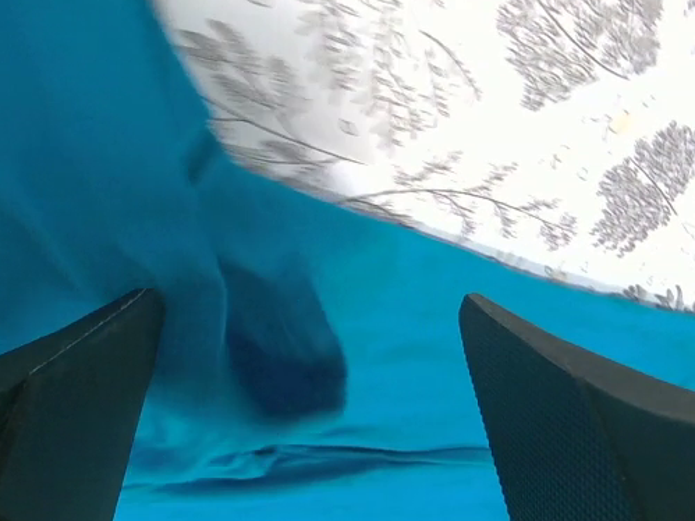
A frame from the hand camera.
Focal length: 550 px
- If the gripper were to line up with the teal fabric located at (53, 176), would it shift left or right?
- left
- Along the gripper's pointing direction, would the teal fabric located at (53, 176) lie beyond a 4 centimetres advance?
- nope
